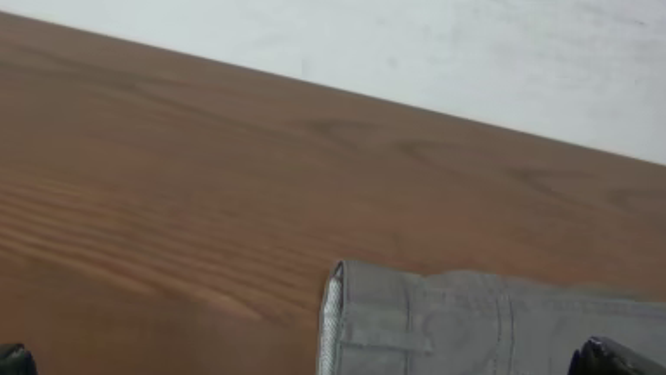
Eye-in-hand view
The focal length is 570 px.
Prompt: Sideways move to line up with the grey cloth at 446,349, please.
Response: It's 8.1 cm right.

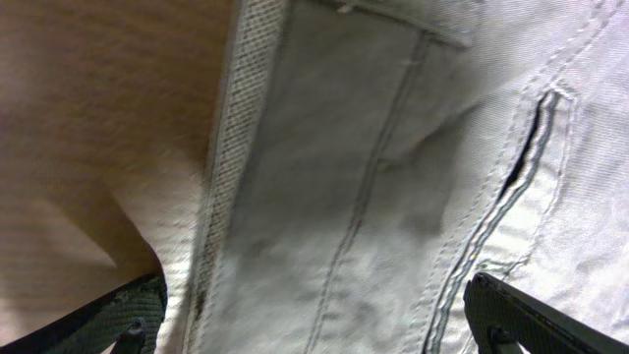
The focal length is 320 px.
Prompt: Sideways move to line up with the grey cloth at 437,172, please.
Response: It's 4.4 cm right.

